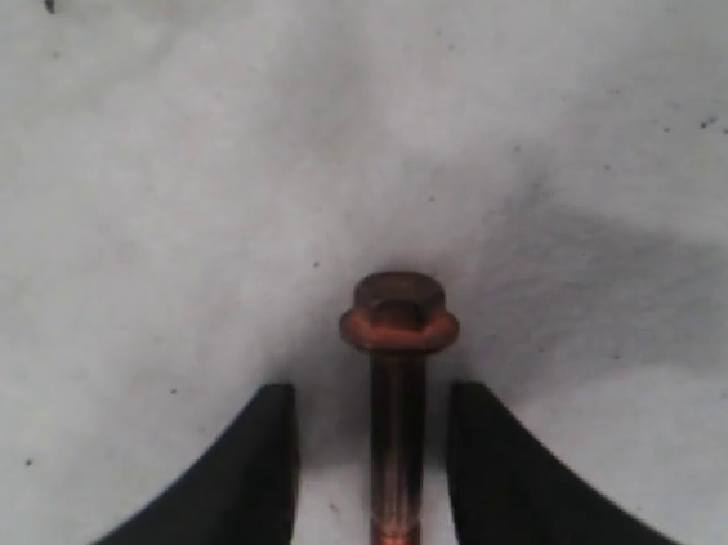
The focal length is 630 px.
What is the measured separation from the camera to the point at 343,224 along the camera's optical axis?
0.11 meters

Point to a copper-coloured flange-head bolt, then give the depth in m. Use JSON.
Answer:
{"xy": [400, 312], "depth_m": 0.103}

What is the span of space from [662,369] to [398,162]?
0.209 ft

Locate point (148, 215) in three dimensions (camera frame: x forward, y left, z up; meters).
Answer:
(0.112, 0.038, 0.010)

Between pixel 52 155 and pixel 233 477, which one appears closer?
pixel 233 477

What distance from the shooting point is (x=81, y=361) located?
0.12 m

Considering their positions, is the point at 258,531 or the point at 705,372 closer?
the point at 258,531

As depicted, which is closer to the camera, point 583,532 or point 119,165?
point 583,532

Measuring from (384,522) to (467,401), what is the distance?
0.03m

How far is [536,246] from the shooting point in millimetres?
114

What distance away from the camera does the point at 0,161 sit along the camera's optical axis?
109mm

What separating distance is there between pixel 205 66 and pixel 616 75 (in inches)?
2.70

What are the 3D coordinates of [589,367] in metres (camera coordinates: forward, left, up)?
(0.121, -0.043, -0.018)

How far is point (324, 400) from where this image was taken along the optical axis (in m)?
0.12

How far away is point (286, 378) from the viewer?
121 millimetres

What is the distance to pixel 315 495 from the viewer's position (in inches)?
5.06

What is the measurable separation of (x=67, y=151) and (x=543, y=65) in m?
0.08

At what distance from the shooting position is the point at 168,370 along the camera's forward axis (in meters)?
0.12
